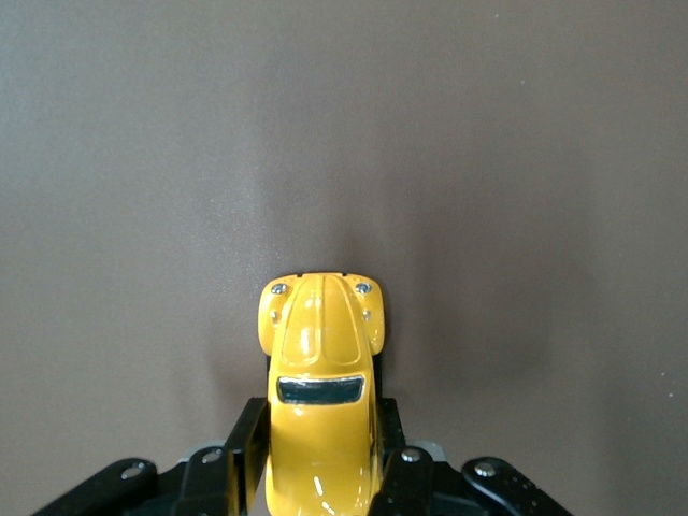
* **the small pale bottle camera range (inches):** No small pale bottle in view
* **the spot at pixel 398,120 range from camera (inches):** 6
